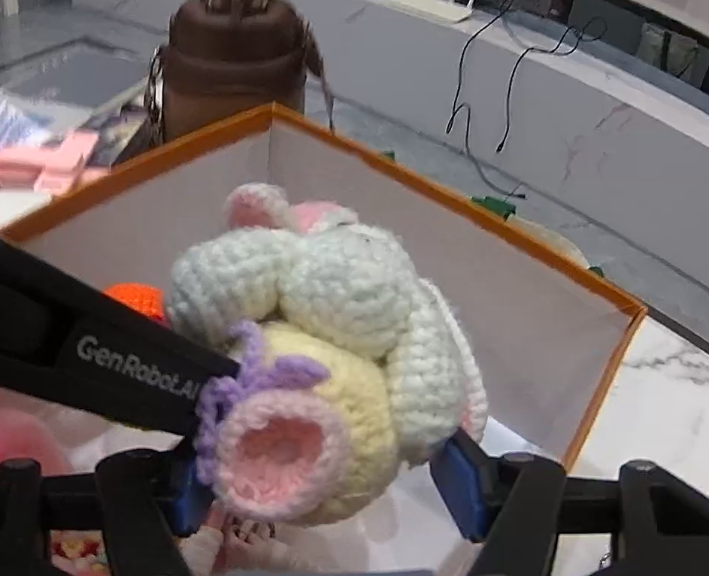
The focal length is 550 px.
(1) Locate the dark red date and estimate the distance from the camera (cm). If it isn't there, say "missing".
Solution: missing
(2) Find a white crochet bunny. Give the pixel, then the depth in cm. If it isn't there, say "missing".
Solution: (334, 346), 11.6 cm
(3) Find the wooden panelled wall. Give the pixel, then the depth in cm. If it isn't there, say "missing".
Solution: missing
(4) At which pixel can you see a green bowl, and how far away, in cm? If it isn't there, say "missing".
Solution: missing
